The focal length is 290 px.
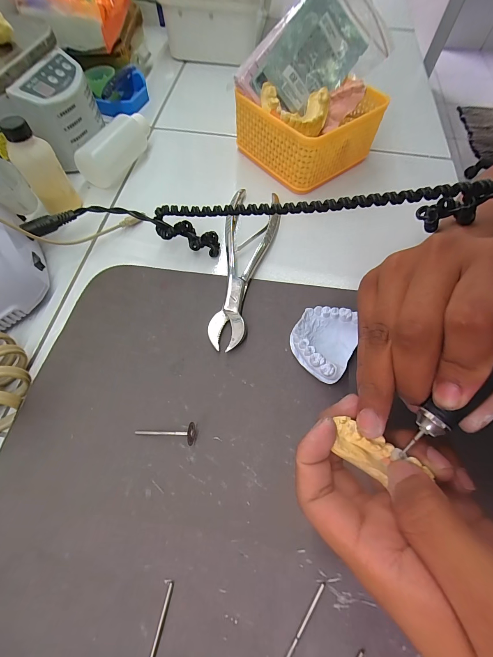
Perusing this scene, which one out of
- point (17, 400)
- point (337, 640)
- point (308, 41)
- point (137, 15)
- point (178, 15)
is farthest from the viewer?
point (137, 15)

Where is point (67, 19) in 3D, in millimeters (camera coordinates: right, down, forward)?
(-223, -384, 359)

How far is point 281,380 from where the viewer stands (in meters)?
0.233

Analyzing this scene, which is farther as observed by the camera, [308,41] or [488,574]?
[308,41]

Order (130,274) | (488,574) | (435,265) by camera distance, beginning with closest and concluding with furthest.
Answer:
1. (488,574)
2. (435,265)
3. (130,274)

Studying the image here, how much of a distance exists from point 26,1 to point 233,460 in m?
0.571

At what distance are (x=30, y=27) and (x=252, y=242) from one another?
334mm

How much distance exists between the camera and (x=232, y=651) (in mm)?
161

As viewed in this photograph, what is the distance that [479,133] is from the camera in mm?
1693

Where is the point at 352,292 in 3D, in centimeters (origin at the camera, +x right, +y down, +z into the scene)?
(10.1, -3.4, 27.5)

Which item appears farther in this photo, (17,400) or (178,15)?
(178,15)

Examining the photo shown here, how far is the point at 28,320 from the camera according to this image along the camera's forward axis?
0.839 feet

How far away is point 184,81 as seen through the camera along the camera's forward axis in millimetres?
493

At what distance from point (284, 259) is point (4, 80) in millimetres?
309

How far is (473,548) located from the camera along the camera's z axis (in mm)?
100

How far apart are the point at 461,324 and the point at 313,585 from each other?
17.0 cm

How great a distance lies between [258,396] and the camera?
229mm

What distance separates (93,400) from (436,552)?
22.2cm

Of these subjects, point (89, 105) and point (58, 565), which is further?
point (89, 105)

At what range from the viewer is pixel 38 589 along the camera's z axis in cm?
17.1

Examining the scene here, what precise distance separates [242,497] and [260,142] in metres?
0.355

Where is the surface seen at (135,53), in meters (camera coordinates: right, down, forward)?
(-0.165, -0.410, 0.430)

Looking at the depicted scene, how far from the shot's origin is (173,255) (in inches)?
11.55
